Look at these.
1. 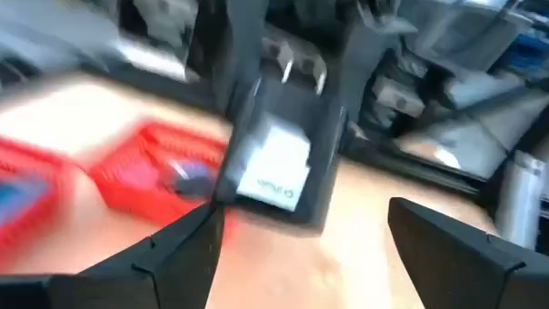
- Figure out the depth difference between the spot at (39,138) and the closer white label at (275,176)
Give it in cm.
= 25.9
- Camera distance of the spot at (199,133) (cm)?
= 35.1
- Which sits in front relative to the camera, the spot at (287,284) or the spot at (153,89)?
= spot at (287,284)
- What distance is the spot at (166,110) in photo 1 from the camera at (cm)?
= 47.5
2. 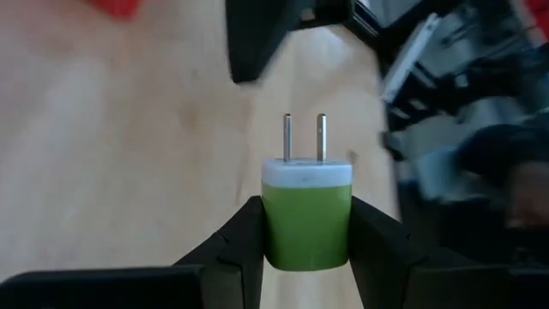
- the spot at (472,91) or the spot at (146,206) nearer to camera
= spot at (146,206)
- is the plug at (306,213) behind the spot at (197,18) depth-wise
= No.
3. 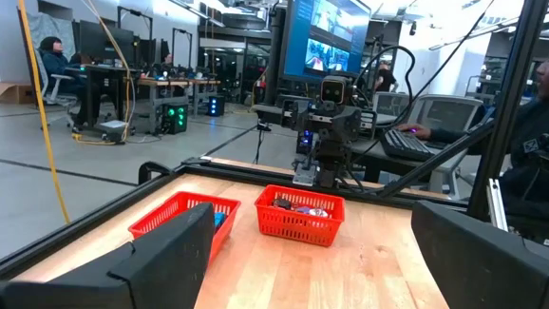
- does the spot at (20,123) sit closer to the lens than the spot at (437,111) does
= No.
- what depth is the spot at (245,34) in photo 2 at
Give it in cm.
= 11.2
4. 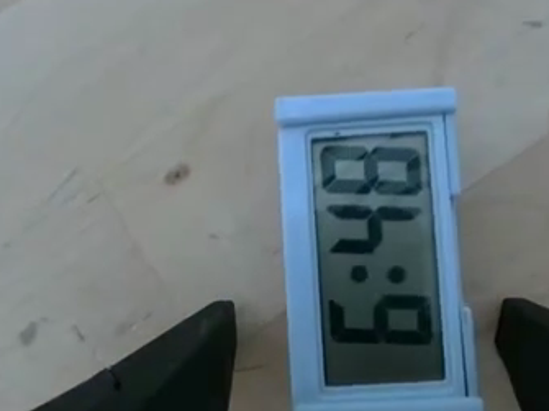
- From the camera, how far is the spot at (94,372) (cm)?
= 11.1
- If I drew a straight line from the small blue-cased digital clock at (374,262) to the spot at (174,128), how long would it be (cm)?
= 5.0
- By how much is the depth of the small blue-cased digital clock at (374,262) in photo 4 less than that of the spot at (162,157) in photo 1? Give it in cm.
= 25.9
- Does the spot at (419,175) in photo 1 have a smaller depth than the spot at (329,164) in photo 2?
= No.
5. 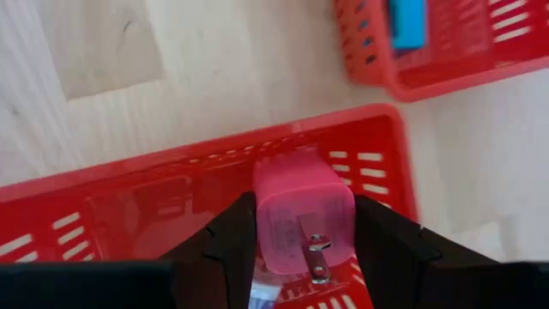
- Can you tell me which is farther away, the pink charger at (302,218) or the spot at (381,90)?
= spot at (381,90)
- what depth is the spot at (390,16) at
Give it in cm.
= 11.7
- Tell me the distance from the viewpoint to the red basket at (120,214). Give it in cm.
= 13.8
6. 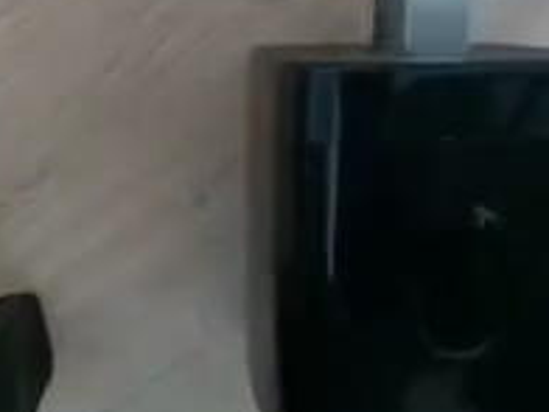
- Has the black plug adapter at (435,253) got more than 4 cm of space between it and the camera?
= Yes.
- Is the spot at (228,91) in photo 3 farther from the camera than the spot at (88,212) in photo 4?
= Yes.
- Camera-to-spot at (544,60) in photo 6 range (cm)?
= 8.3
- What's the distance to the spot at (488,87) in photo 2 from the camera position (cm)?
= 57.3
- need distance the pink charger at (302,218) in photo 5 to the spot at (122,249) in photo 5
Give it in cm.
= 10.4
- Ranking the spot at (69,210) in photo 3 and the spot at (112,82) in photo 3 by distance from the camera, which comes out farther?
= spot at (112,82) in photo 3
